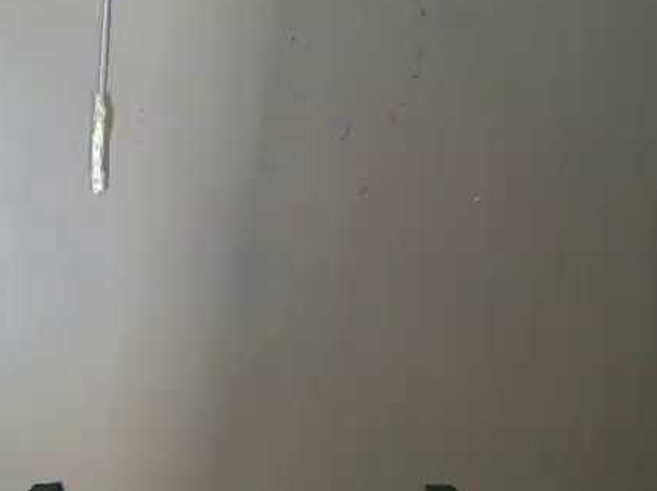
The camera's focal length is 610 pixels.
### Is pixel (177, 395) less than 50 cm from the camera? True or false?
False

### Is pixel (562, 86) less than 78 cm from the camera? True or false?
True

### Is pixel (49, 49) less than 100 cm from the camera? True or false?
True

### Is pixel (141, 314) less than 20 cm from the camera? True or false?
False

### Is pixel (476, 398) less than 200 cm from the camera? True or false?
True

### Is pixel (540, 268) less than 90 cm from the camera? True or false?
True

